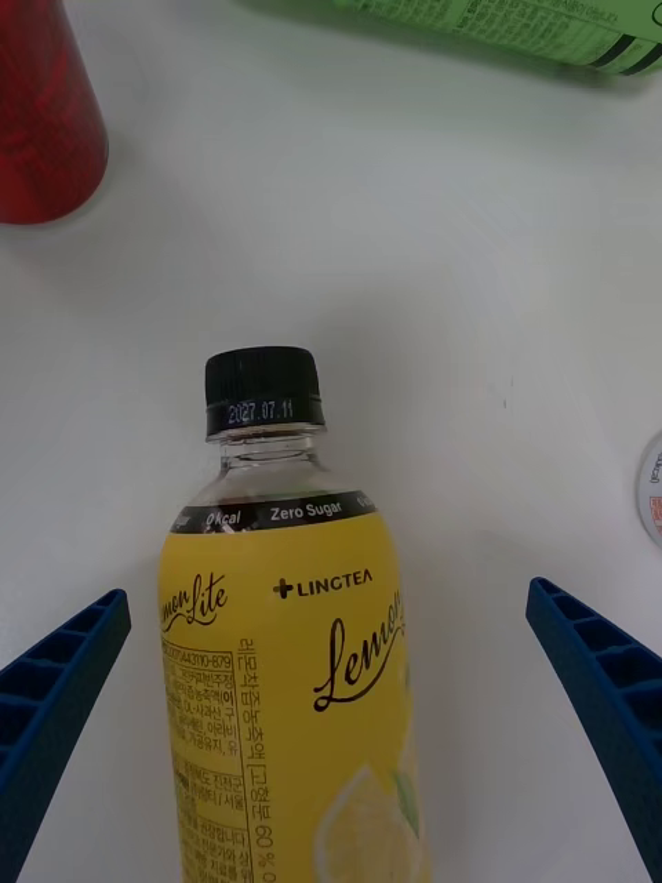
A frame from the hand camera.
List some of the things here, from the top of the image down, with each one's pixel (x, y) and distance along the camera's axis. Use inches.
red can: [54, 138]; 5.5 in
yellow plastic bottle: [282, 607]; 4.5 in

